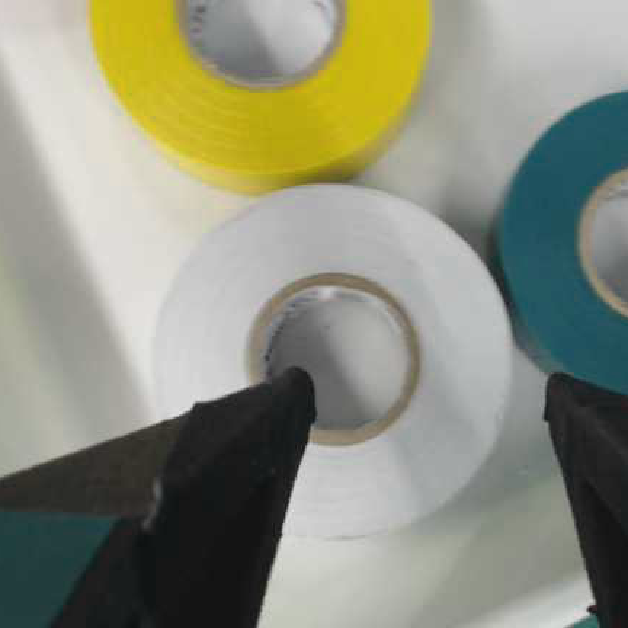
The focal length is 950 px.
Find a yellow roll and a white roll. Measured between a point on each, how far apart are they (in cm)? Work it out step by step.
Yellow roll: pixel (249, 138), depth ~ 20.7 cm
White roll: pixel (317, 255), depth ~ 20.9 cm
Offset across the image ~ 2.9 cm
Depth offset = 20.9 - 20.7 = 0.2 cm
Distance = sqrt(offset across the image**2 + depth offset**2) = sqrt(2.9**2 + 0.2**2) = 2.9 cm
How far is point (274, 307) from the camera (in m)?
0.207
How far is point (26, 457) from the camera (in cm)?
19.6
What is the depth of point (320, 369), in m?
0.212
